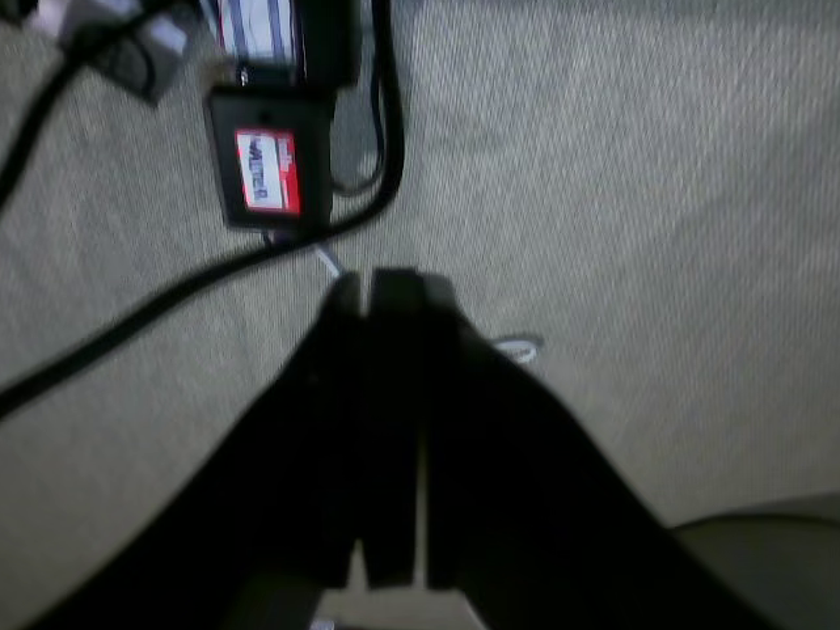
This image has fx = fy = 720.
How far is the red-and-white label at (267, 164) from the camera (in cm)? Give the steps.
Physical span ≈ 6.7 cm
Edges: (263, 130), (273, 211)
Span in pixels = √((273 − 263)² + (211 − 130)²) = 82 px
Depth = focal length × physical span ÷ span in pixels = 720 × 6.7 ÷ 82 = 58.8 cm
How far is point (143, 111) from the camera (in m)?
0.649
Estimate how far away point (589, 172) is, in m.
0.647
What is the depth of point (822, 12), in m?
0.546
